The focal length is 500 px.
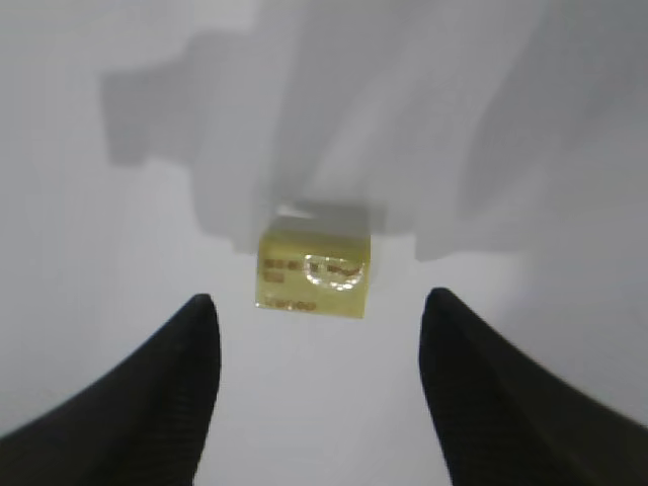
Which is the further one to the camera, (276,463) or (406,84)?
(276,463)

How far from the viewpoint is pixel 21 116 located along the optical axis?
13.8 cm

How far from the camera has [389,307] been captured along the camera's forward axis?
5.95 inches

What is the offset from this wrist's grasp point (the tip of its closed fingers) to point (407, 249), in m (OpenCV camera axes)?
(0.025, -0.018, 0.022)

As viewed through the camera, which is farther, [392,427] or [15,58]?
[392,427]

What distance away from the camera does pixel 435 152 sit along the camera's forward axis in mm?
132

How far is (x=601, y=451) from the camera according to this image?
0.06 m

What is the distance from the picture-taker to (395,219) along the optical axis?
140 millimetres

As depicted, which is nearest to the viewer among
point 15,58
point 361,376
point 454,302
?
point 454,302

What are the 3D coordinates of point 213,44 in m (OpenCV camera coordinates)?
(-0.029, -0.045, 0.126)

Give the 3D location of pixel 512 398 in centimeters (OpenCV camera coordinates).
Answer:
(2.8, 2.6, 7.5)

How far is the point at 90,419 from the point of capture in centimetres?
7.1

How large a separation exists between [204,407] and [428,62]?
0.315 ft

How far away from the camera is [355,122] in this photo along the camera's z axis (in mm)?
130

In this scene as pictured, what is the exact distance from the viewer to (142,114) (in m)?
0.14

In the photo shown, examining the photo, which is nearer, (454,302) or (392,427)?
(454,302)

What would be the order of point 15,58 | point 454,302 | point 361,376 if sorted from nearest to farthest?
point 454,302 → point 15,58 → point 361,376

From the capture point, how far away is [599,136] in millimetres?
127

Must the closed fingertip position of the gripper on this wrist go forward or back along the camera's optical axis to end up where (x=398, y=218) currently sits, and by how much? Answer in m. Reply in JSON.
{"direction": "forward", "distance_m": 0.019}

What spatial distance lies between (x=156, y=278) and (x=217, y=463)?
76 mm

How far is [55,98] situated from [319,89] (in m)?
0.07

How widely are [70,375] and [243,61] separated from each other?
123 millimetres

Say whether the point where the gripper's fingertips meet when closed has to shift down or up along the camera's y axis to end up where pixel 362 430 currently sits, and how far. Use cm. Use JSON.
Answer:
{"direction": "down", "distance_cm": 4.5}

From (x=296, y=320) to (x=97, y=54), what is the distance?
9.3cm

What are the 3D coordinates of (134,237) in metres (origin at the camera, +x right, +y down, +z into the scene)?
(-0.057, 0.004, 0.149)

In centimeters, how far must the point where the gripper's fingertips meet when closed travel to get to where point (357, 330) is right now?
3.7
